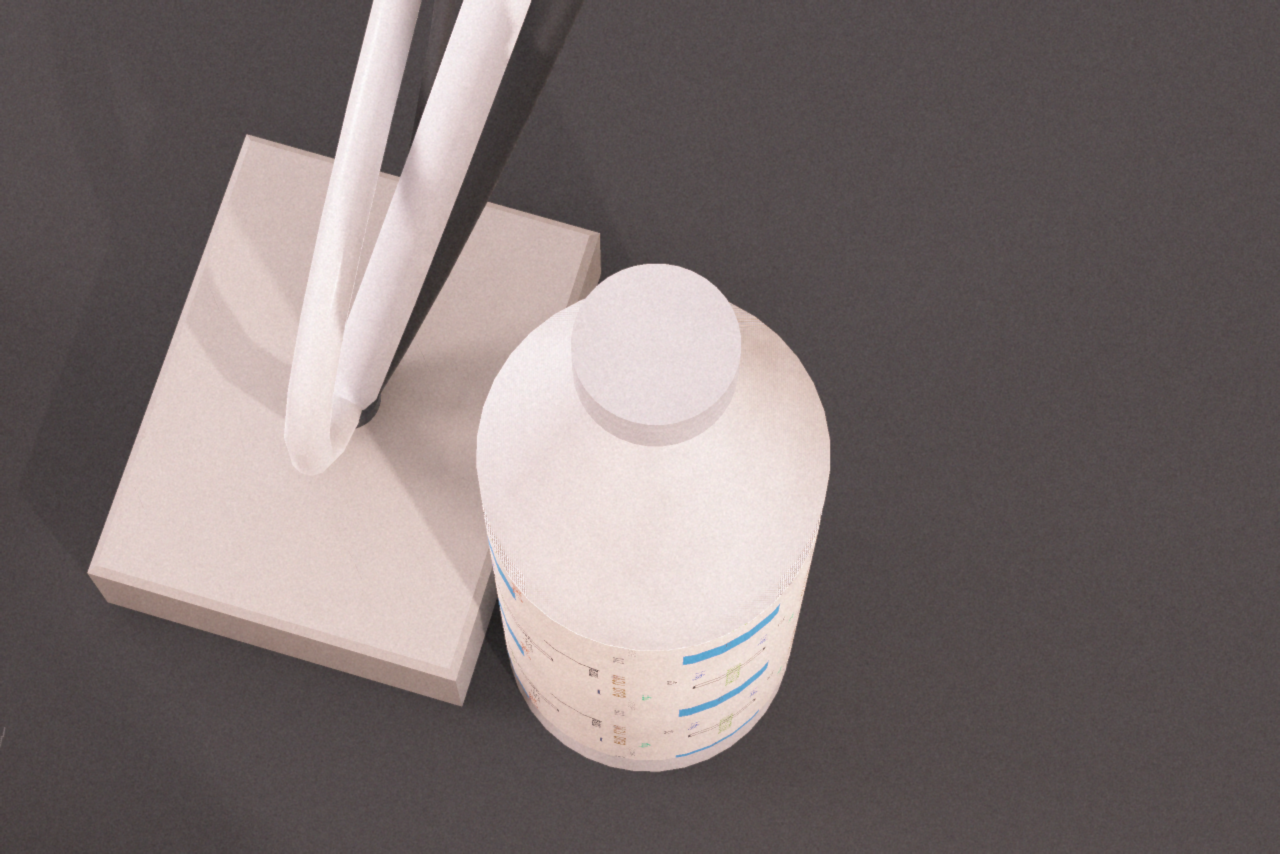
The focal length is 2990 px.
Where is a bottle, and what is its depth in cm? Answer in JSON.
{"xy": [651, 516], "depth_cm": 55.6}
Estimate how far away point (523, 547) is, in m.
0.579
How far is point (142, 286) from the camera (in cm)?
76.2
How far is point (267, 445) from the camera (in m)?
0.716
